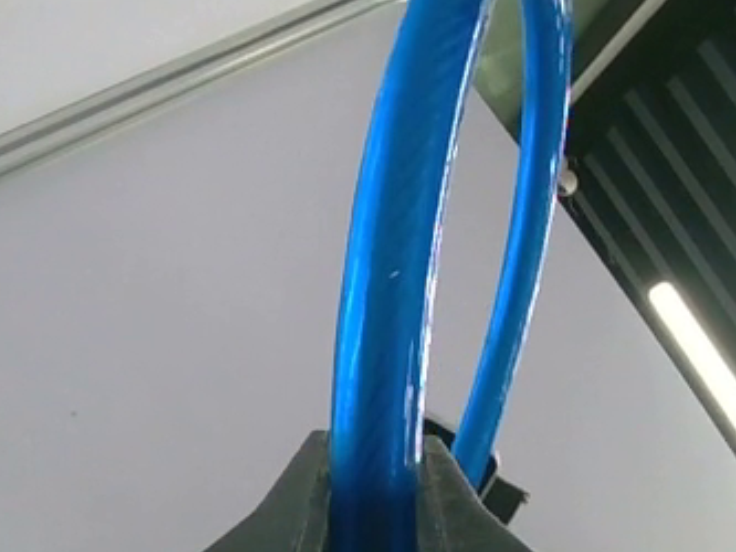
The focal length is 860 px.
The actual distance between the spot at column 584, row 511 and the spot at column 56, row 429 is close to 0.5 m.
The actual distance between the spot at column 675, row 332 and the spot at column 230, row 177 is close to 2.2 m.
The actual distance between the spot at column 688, row 314 and the spot at column 608, row 164 is close to 0.5 m.
